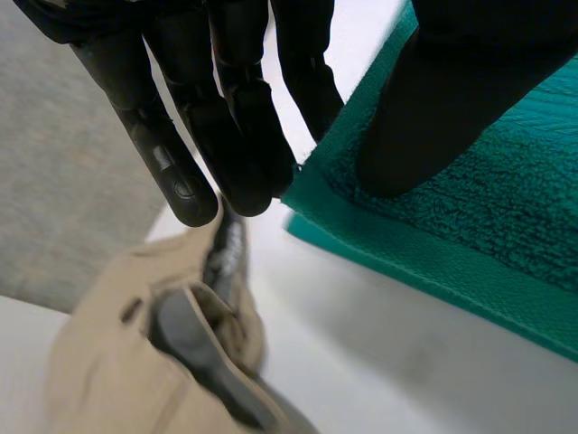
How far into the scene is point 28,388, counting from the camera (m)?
roughly 0.448 meters
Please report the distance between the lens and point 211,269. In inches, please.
roughly 14.2 inches
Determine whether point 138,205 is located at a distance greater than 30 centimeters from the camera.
yes
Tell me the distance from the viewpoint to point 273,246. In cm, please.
roughly 32.7 centimeters
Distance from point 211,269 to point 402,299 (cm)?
roughly 20.8 centimeters
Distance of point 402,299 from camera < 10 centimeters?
no
